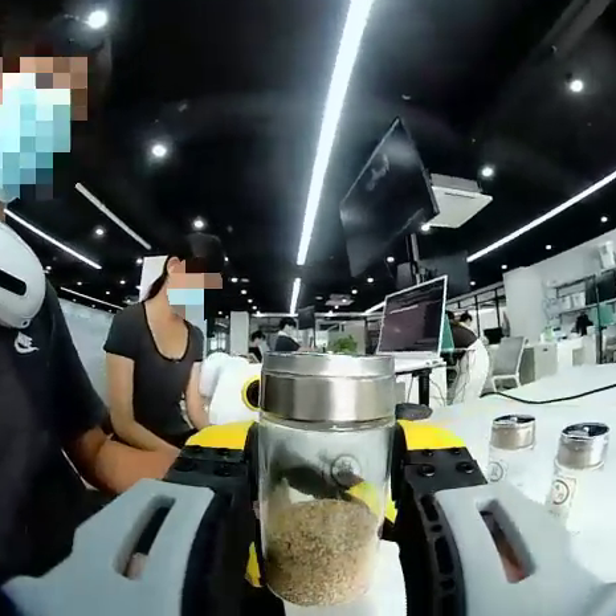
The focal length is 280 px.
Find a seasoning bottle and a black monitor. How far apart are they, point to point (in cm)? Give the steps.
Seasoning bottle: pixel (326, 423), depth ≈ 8.5 cm
Black monitor: pixel (412, 318), depth ≈ 87.0 cm
Offset in the image plane ≈ 28.1 cm
Depth offset = 87.0 − 8.5 = 78.5 cm
Distance = √(offset in the image plane² + depth offset²) = √(28.1² + 78.5²) = 83.4 cm
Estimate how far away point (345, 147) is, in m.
2.776
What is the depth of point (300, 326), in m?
4.747
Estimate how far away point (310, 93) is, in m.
2.044
